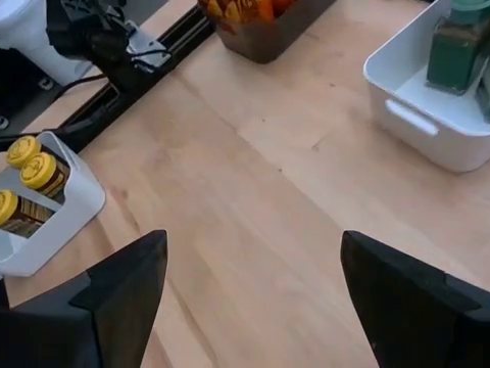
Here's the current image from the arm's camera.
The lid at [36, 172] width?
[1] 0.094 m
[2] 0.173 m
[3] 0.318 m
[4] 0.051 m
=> [4]
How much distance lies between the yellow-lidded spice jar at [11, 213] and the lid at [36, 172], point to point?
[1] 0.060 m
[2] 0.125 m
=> [1]
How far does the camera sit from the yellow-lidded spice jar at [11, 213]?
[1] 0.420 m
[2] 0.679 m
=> [1]
